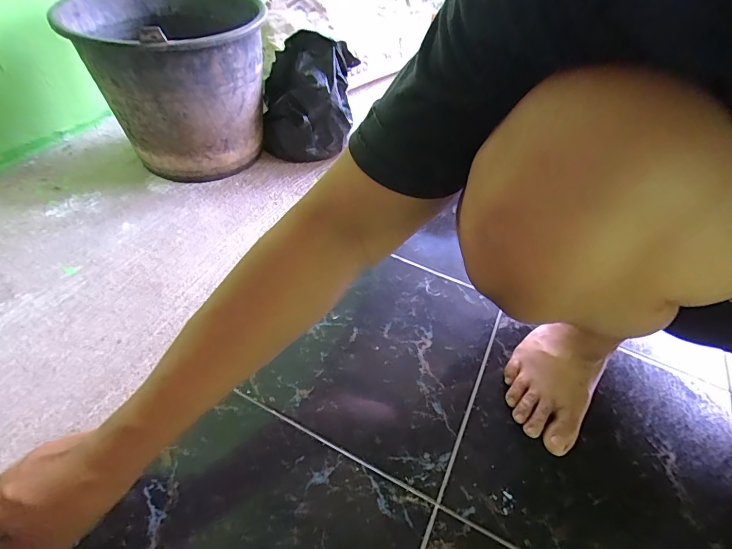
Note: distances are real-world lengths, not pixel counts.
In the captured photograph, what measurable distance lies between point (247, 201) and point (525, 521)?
0.604 meters

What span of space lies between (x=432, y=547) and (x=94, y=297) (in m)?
0.521

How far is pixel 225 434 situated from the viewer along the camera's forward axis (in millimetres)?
415

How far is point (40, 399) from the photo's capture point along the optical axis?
428 mm

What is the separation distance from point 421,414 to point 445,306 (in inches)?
6.64

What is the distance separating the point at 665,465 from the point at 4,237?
37.40 inches

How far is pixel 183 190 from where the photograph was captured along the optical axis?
0.695m

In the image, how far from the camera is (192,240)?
2.019ft

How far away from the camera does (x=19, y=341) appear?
47.5cm

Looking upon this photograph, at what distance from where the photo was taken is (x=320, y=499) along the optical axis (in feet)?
1.257

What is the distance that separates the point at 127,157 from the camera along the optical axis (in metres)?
0.768

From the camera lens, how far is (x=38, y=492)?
10.81 inches

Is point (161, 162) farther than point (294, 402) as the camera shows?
Yes

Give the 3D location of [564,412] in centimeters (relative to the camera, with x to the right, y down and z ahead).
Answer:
(22.6, 15.7, 43.8)

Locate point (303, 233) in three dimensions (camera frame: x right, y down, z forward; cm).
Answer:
(-4.6, -3.0, 28.0)

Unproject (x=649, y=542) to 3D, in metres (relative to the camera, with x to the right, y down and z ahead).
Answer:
(0.283, 0.269, 0.383)

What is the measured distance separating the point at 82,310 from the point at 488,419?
0.538m

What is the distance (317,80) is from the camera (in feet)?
2.178

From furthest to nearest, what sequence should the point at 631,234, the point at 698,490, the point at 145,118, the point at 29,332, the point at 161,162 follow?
1. the point at 161,162
2. the point at 145,118
3. the point at 29,332
4. the point at 698,490
5. the point at 631,234

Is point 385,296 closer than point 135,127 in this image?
Yes

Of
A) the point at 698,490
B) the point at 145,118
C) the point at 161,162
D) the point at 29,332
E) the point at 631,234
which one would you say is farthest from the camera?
the point at 161,162

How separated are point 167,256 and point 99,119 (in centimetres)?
47.7

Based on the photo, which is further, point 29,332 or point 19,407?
point 29,332
